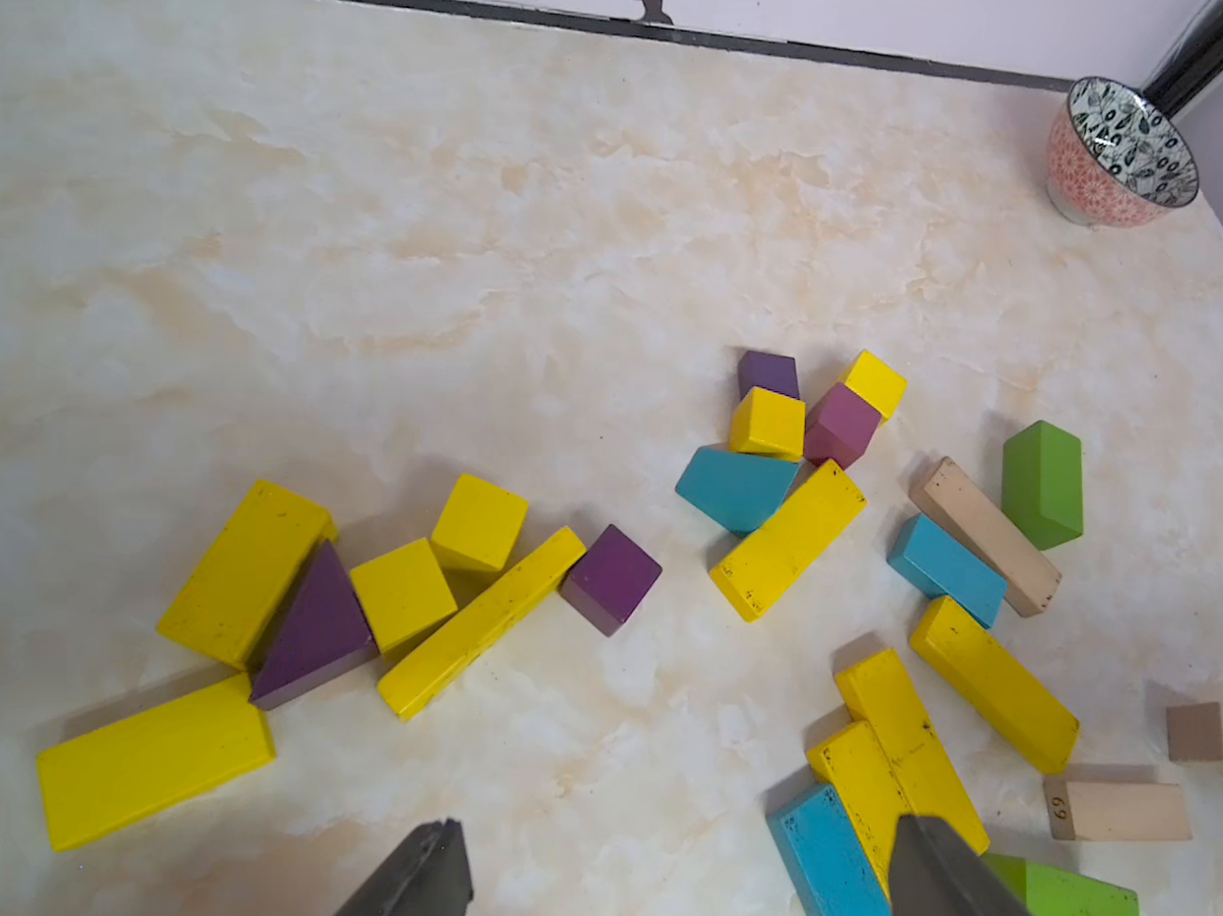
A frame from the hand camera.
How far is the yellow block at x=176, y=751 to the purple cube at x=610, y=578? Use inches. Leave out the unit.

6.1

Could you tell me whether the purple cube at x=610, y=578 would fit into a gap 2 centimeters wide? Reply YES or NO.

NO

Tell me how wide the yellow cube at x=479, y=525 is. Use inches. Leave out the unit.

1.2

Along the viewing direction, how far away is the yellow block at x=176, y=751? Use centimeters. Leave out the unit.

21.9

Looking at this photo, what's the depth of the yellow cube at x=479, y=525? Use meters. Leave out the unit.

0.263

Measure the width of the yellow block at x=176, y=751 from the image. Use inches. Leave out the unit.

1.2

